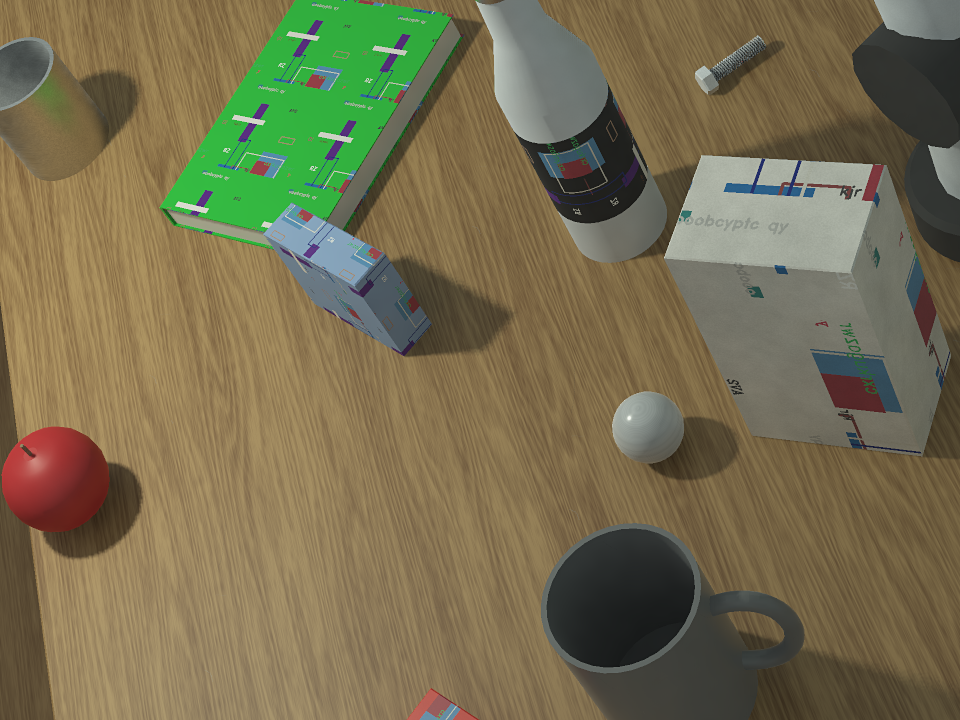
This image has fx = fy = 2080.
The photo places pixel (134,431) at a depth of 4 ft.
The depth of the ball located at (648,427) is 4 ft.
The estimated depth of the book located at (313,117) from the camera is 5 ft.
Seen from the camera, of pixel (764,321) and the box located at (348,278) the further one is the box located at (348,278).
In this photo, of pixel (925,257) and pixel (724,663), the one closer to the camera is pixel (724,663).
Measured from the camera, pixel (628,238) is 4 ft away.
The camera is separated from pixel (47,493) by 4 ft.
